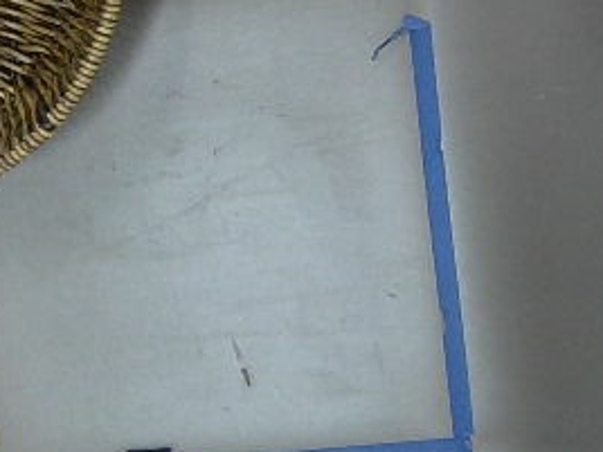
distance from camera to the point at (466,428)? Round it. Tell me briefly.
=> Approximately 50 centimeters.
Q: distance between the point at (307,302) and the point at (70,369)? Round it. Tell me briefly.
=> They're about 12 centimeters apart.
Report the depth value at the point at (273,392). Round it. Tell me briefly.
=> It's about 51 centimeters away.
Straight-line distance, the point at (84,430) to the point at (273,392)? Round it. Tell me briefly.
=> I'd say 9 centimeters.
